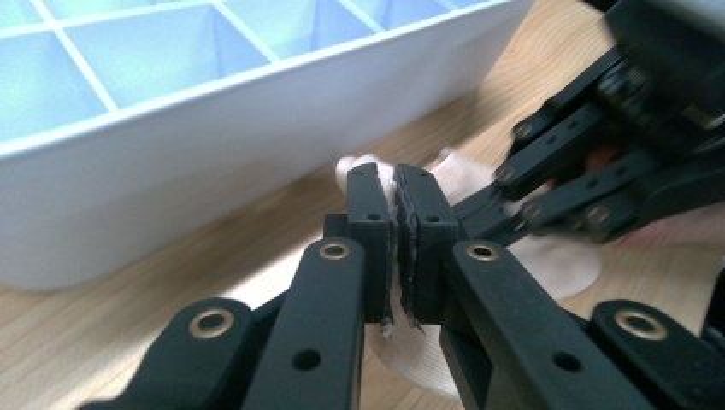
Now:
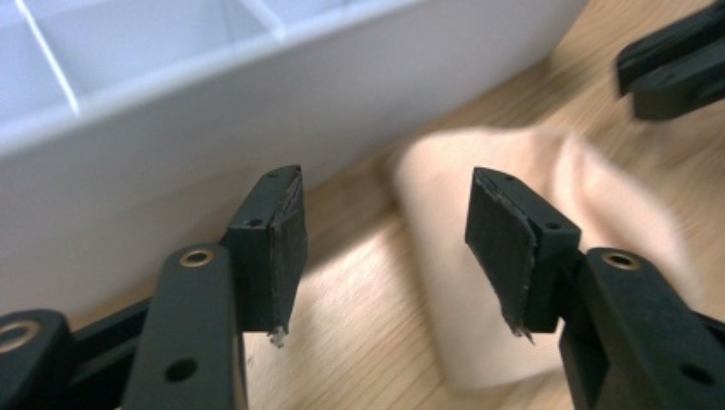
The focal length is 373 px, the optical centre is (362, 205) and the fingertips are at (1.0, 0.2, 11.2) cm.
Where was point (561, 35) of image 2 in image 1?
[483, 74]
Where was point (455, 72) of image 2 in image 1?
[397, 100]
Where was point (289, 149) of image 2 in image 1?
[265, 151]
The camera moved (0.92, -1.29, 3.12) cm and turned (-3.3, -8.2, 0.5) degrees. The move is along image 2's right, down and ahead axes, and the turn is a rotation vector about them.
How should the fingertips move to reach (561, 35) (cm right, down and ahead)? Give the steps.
In image 1: (483, 74)
Lens distortion: small, but there's too little parallax to triangulate reliably
Depth ≈ 19.9 cm
Right of the camera ≈ 10.7 cm
Down from the camera ≈ -9.2 cm
From the fingertips = (right, down, depth) - fingertips = (10.7, -9.2, 19.9) - (1.0, 0.2, 11.2) = (9.7, -9.4, 8.7) cm
Between the fingers? no
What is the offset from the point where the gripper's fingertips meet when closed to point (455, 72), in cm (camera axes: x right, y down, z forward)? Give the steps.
In image 1: (397, 100)
Lens distortion: small
With the camera's turn undone = (397, 100) rotated by (3.3, 8.2, -0.5) degrees = (452, 73)
Parallax in x = 452 - 455 = -3 px, too small to triangulate
Depth ≈ 15.2 cm
Right of the camera = (x - centre x) · depth / focal length = (455 - 362) · 15.2 / 373 = 3.8 cm
Down from the camera = (y - centre y) · depth / focal length = (72 - 205) · 15.2 / 373 = -5.4 cm
From the fingertips = (right, down, depth) - fingertips = (3.8, -5.4, 15.2) - (1.0, 0.2, 11.2) = (2.8, -5.6, 4.0) cm
Between the fingers? no
